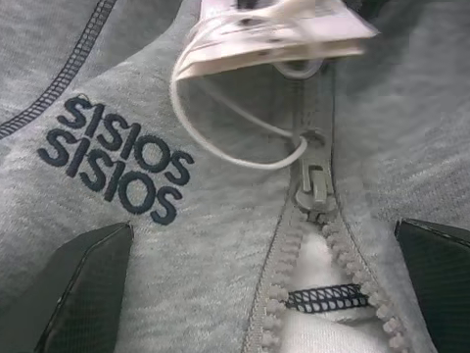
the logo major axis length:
4.0 centimeters
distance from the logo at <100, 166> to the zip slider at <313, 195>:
6.2 centimeters
